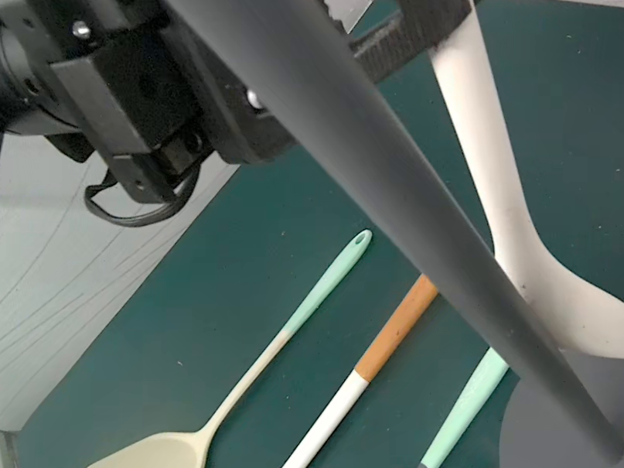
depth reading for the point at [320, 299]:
20.1 inches.
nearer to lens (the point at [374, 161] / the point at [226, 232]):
The point at [374, 161].
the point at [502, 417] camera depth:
13.7 inches.
